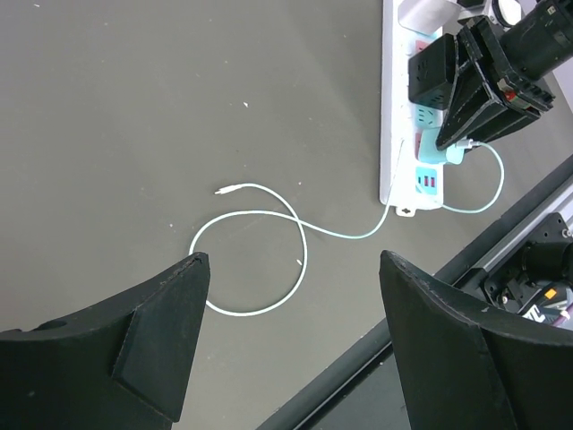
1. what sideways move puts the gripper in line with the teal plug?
Right: 17.9 cm
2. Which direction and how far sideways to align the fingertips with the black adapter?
Right: 15.7 cm
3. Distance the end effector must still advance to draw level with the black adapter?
30.1 cm
